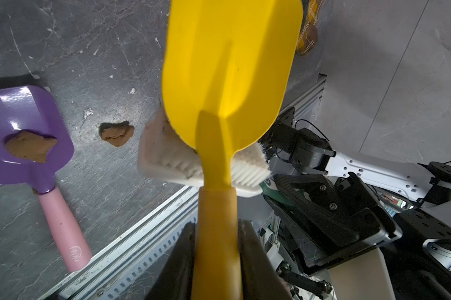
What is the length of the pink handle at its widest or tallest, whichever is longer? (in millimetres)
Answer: 94 millimetres
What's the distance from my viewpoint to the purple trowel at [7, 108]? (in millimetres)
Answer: 155 millimetres
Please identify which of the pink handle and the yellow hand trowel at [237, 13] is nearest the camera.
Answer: the yellow hand trowel
